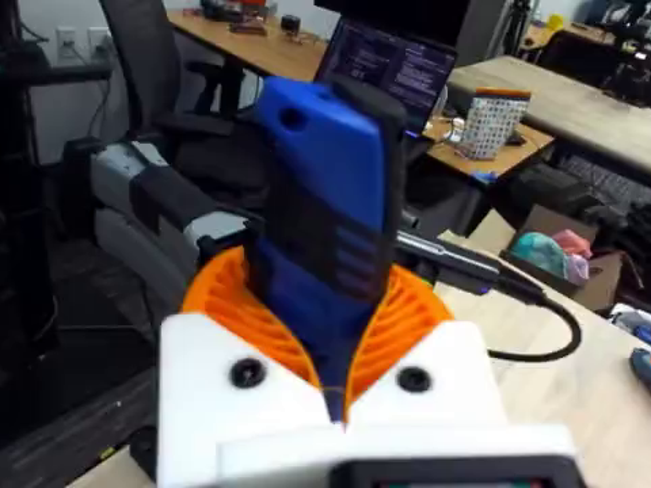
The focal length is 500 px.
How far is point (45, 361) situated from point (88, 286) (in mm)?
357

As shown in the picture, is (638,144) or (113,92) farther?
(113,92)

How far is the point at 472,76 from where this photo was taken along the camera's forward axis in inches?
89.39

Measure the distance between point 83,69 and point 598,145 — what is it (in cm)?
175.4

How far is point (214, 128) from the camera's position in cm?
146.9

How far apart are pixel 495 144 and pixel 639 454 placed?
1046 millimetres

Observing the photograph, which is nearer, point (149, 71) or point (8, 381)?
point (8, 381)

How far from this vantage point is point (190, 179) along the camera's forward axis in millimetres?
1601

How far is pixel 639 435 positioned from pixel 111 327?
1.513 metres

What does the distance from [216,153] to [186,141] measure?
0.167 m

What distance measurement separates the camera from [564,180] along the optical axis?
2.610m

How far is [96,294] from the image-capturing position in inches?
69.81

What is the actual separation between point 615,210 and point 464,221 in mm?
1207

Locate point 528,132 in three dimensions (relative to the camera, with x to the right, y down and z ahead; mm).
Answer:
(727, -402, 1766)

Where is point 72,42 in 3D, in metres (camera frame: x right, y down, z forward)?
(-1.007, -0.804, 1.971)

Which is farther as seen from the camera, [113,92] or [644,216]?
[644,216]

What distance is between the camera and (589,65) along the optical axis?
3558 millimetres

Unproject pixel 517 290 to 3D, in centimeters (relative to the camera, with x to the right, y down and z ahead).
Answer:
(10.7, 2.6, 27.5)

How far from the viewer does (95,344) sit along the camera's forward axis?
5.210 ft

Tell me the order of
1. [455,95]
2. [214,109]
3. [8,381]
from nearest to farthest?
[8,381]
[455,95]
[214,109]

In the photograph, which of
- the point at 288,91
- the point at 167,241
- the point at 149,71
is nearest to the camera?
the point at 288,91

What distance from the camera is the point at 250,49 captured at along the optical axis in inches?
74.88

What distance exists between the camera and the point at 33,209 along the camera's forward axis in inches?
49.85
